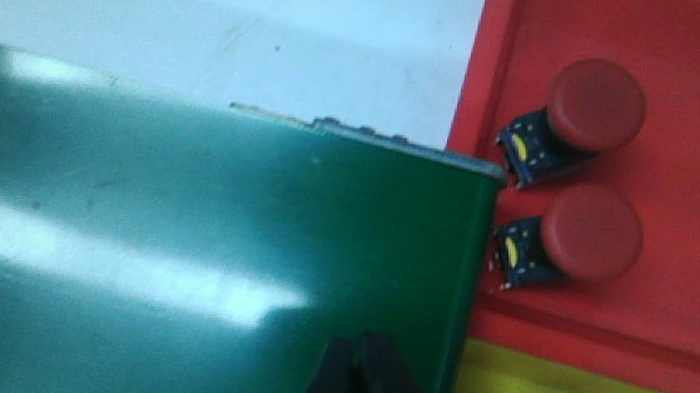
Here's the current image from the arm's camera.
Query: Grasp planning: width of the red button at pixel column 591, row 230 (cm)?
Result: about 3.7 centimetres
